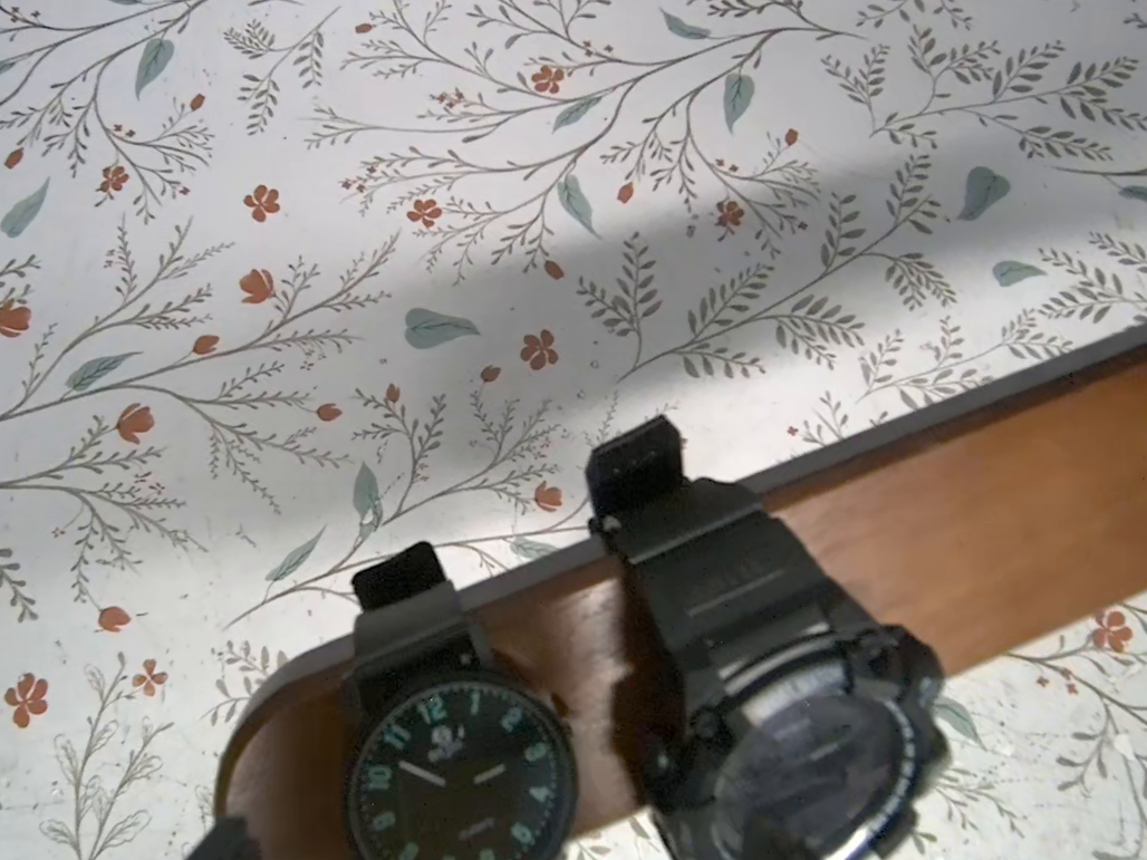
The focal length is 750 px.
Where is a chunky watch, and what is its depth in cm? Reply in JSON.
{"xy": [458, 784], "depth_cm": 12.4}
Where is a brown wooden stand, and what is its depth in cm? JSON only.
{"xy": [1015, 505], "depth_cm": 14.1}
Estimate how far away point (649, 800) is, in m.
0.13
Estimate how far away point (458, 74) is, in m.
0.36
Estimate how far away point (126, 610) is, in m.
0.29
